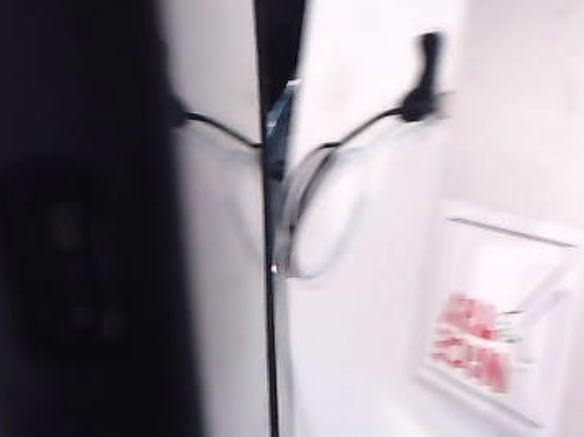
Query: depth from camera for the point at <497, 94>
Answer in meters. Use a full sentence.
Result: Measured from the camera, the point at <497, 94> is 0.336 m away.
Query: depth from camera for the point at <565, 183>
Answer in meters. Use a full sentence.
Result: Measured from the camera, the point at <565, 183> is 0.298 m away.
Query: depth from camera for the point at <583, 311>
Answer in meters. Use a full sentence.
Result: Measured from the camera, the point at <583, 311> is 0.285 m away.
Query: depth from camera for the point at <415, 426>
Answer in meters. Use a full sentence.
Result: Measured from the camera, the point at <415, 426> is 0.398 m away.
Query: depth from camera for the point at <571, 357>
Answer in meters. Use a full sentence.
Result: Measured from the camera, the point at <571, 357> is 0.288 m away.
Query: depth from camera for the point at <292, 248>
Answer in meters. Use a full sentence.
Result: Measured from the camera, the point at <292, 248> is 0.543 m away.
